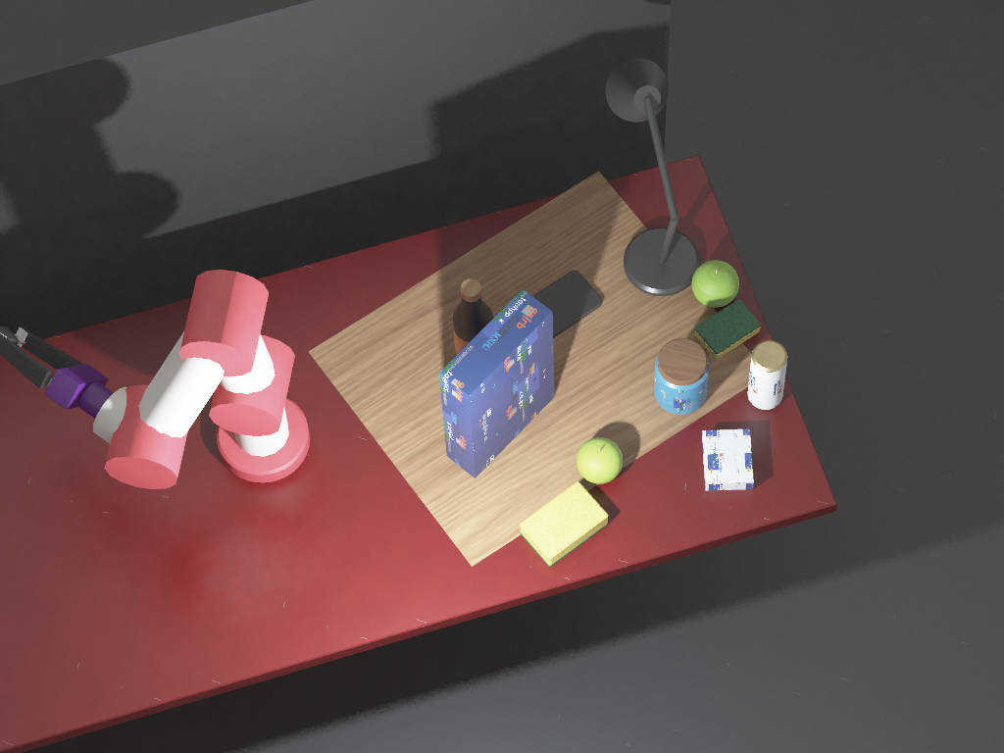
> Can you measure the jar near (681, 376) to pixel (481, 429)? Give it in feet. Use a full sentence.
The Euclidean distance from the jar near (681, 376) to pixel (481, 429) measures 1.0 feet.
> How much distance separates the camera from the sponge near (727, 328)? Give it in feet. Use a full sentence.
Judging by eye, the sponge near (727, 328) is 15.6 feet from the camera.
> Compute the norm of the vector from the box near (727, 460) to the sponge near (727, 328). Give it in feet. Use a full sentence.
The straight-line distance between the box near (727, 460) and the sponge near (727, 328) is 0.7 feet.
